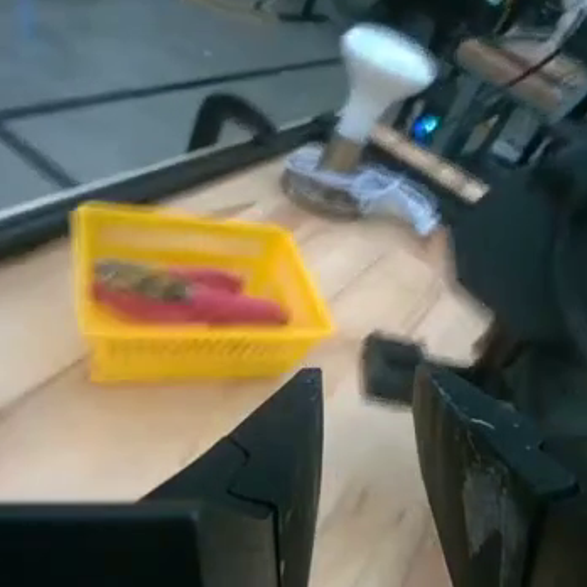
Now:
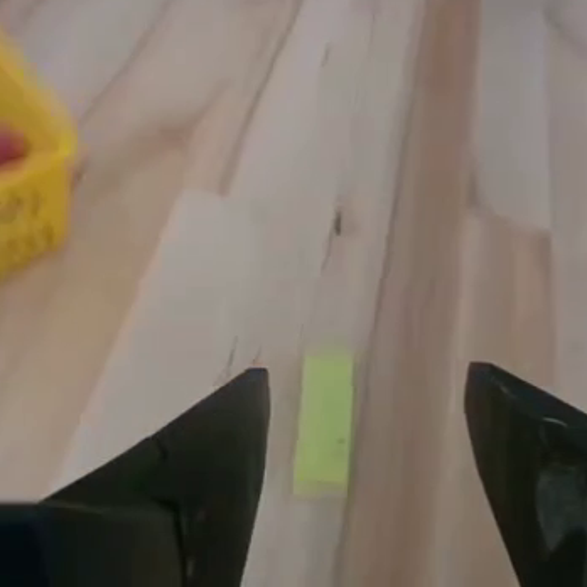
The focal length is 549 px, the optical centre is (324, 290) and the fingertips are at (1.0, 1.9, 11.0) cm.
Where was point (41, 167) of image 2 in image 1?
[308, 334]
